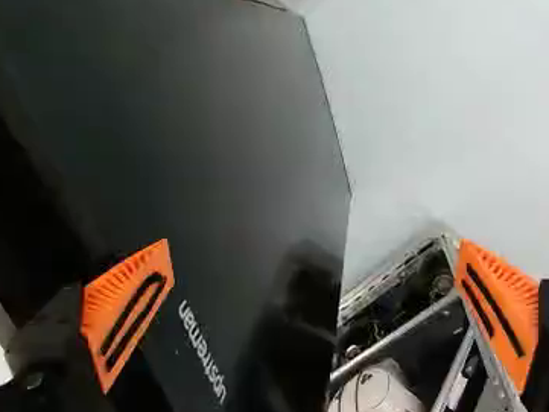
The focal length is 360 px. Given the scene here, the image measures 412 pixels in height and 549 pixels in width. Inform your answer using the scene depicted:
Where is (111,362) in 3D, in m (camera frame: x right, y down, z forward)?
(-0.058, 0.056, 0.143)

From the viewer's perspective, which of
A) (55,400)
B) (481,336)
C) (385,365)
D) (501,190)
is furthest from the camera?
(501,190)

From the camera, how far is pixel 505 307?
0.130 m

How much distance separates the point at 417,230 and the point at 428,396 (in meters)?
0.418

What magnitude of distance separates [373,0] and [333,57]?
0.494 ft

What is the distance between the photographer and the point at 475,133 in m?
0.817

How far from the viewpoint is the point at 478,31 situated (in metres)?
0.728

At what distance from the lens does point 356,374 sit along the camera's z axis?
728mm

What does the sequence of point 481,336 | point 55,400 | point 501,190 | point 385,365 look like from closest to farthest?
point 55,400 → point 481,336 → point 385,365 → point 501,190

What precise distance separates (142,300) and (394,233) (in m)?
0.899

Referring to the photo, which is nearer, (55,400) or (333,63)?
(55,400)

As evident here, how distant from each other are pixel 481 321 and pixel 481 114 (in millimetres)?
804

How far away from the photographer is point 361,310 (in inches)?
40.18

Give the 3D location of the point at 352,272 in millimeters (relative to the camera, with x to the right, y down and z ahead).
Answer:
(226, 193, 1054)

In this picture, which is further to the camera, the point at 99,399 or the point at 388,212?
the point at 388,212

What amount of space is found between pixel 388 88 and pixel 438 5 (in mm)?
208

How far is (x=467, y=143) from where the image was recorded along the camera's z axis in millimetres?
831

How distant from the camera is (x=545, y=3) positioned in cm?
67.4

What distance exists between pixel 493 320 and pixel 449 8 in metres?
0.813

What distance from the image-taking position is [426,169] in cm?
88.3

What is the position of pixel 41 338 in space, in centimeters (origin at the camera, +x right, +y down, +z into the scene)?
(-7.2, 4.1, 12.4)

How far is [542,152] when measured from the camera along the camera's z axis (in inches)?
31.38
